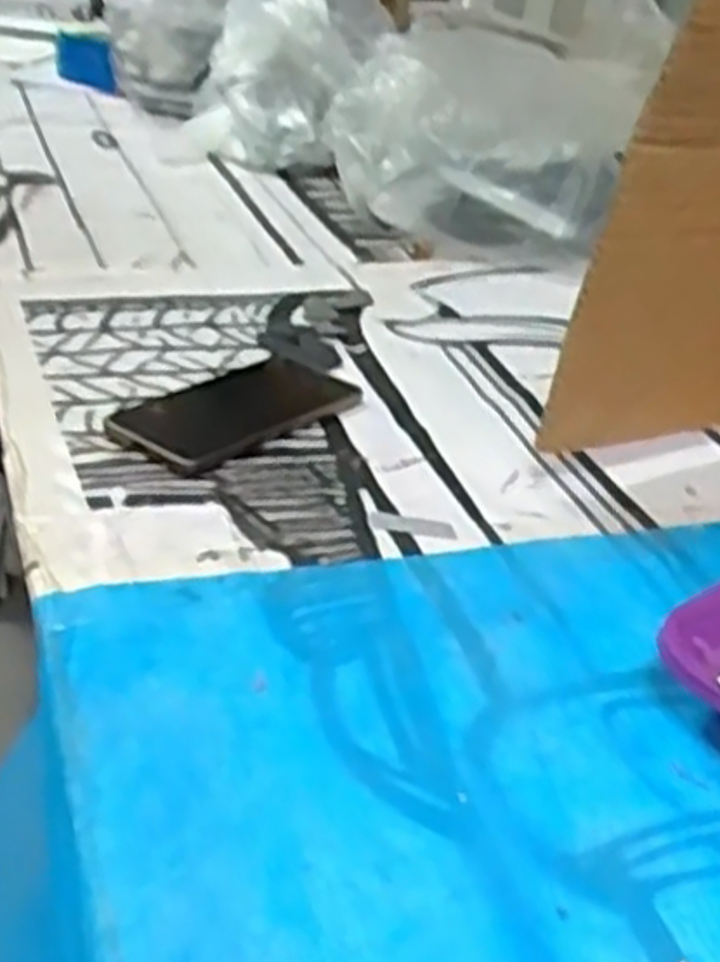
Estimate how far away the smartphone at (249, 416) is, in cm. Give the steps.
Opposite edges: (106, 431), (361, 392)
Actual size across the line of sight ≈ 16.0 cm
Size in the image = √((361 − 106)² + (431 − 392)²) = 258 px
Focal length ≈ 1150 px
Distance from the camera = focal length × actual size ÷ size in the image = 1150 × 16.0 ÷ 258 = 71.3 cm
